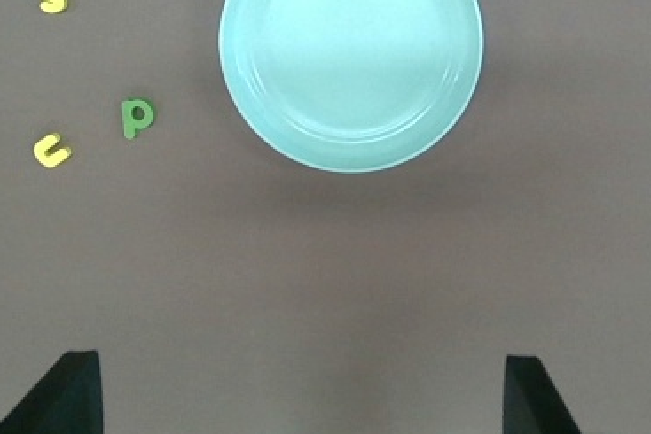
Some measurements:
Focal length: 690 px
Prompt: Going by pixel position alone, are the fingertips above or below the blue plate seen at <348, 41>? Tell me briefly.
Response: The fingertips appear below the blue plate seen at <348, 41> in the photo.

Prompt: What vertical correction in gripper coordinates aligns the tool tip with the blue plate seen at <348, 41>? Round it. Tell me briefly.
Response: The gripper should go 3 inches up.

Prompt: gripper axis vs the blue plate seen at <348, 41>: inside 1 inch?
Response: no

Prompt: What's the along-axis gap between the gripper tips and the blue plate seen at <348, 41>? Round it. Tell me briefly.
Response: 15 inches.

